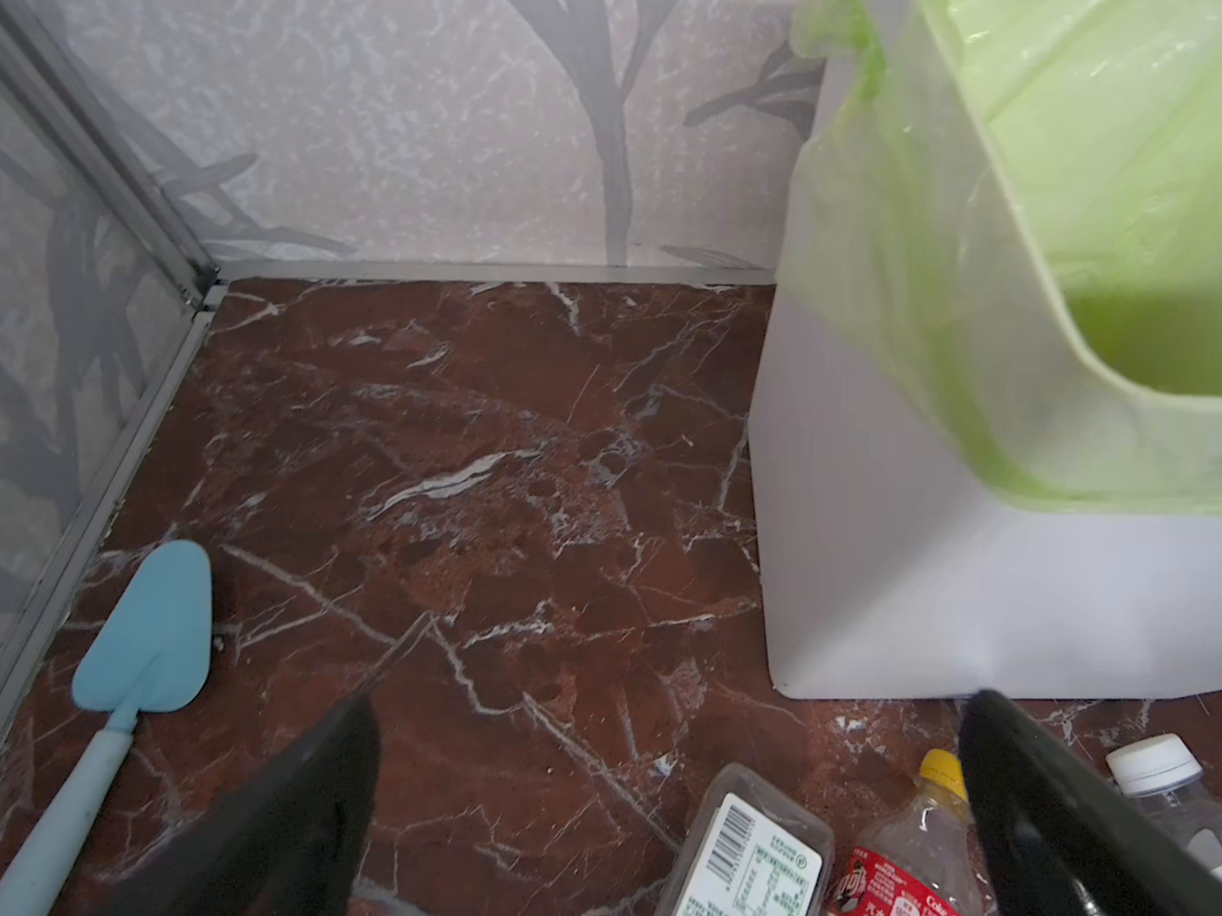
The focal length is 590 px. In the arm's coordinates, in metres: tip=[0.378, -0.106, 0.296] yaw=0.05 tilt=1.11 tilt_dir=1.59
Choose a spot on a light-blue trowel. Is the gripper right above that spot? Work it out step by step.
Light-blue trowel: pixel (144, 660)
Where the gripper would land: (628, 830)
Error right in the image ≈ -0.285 m
Error up in the image ≈ 0.076 m
Image right, in the arm's axes = (cos(yaw), sin(yaw)) = (cos(0.05), sin(0.05)) = (0.999, 0.050)
Image up, in the arm's axes = (-sin(yaw), cos(yaw)) = (-0.050, 0.999)
Move = error right × image right + error up × image up = -0.285 × (0.999, 0.050) + 0.076 × (-0.050, 0.999) = (-0.289, 0.062) m
Goal = tip + move = (0.378, -0.106) + (-0.289, 0.062) = (0.089, -0.044) m
Length of the move = √((-0.289)² + 0.062²) = 0.296 m
Lined up (within 0.02 m)? 0.296 ≥ 0.02, so no
